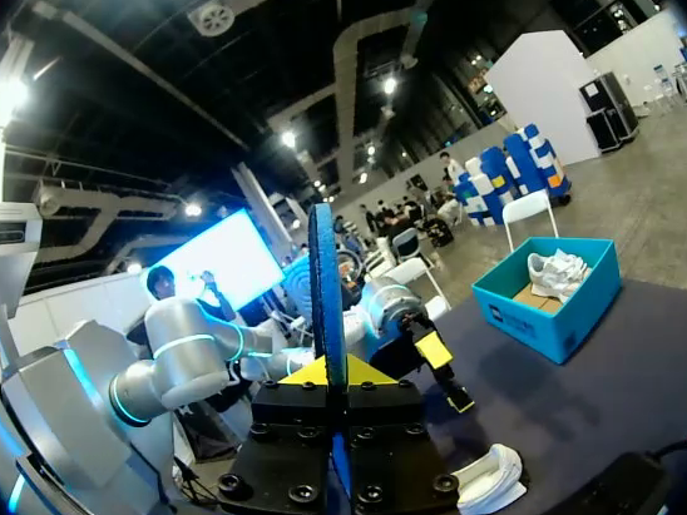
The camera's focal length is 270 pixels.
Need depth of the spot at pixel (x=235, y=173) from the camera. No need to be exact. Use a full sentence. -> As far as I can tell, the spot at pixel (x=235, y=173) is 5.5 meters from the camera.
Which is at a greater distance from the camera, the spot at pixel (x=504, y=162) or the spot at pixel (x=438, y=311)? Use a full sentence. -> Between the spot at pixel (x=438, y=311) and the spot at pixel (x=504, y=162), the one that lies farther from the camera is the spot at pixel (x=504, y=162).
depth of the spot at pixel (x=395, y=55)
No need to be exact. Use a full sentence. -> The spot at pixel (x=395, y=55) is at a depth of 4.6 meters.
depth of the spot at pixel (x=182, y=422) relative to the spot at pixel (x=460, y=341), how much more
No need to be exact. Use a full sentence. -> Behind the spot at pixel (x=460, y=341), at a greater camera distance, sits the spot at pixel (x=182, y=422), by 1.3 meters.
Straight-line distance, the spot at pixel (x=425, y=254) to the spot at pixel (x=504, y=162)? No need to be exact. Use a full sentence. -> The spot at pixel (x=504, y=162) lies at a distance from the spot at pixel (x=425, y=254) of about 2.3 meters.
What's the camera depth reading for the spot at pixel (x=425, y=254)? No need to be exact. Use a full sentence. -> The z-distance from the camera to the spot at pixel (x=425, y=254) is 4.9 meters.
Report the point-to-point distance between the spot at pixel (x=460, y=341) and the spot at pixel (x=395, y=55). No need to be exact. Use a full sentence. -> The spot at pixel (x=460, y=341) and the spot at pixel (x=395, y=55) are 6.3 meters apart.
